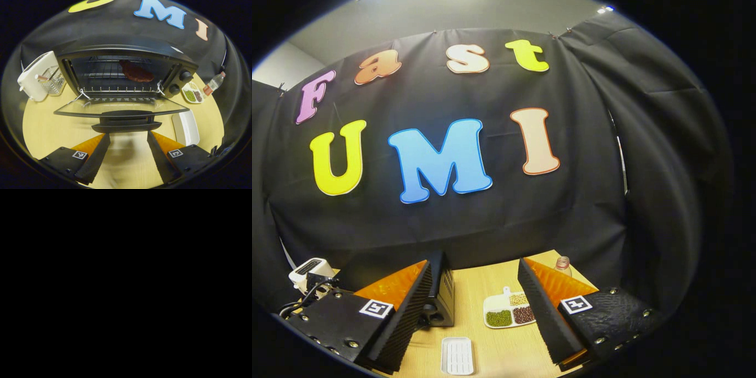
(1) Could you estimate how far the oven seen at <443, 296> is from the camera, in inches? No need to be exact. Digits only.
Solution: 13
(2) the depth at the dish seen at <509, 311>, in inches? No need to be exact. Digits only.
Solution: 15
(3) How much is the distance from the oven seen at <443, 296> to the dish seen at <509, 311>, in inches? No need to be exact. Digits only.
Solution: 8
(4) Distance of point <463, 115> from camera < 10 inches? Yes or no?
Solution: No.
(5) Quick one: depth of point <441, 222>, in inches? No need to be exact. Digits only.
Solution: 23
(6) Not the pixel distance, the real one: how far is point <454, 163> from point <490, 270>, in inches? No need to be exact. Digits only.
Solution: 19
